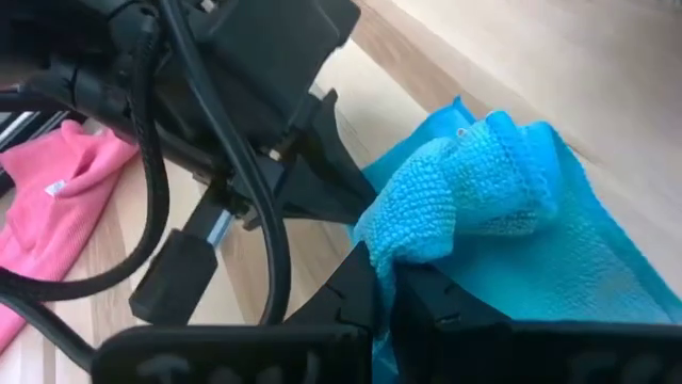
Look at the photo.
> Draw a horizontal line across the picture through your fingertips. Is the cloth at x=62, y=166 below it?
No
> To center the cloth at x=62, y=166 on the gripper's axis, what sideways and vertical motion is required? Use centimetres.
31cm to the left / 5cm down
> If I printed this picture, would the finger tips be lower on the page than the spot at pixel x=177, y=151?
Yes
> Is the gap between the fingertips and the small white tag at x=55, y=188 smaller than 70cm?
Yes
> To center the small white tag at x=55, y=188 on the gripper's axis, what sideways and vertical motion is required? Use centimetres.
31cm to the left / 6cm down
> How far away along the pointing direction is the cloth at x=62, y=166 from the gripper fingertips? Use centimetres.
~26cm
